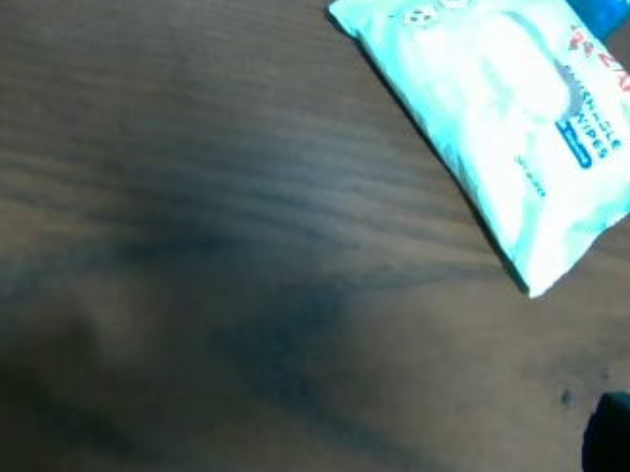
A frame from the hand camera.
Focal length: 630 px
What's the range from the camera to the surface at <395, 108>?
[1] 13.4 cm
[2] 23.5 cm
2
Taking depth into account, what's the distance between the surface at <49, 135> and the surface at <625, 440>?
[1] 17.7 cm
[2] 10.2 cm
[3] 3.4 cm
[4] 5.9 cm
1
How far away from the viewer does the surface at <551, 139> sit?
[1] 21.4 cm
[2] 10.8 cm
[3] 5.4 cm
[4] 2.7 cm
1
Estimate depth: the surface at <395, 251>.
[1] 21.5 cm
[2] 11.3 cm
1
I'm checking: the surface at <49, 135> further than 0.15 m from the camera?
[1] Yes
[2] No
1
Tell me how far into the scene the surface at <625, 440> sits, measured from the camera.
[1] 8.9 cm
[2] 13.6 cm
1
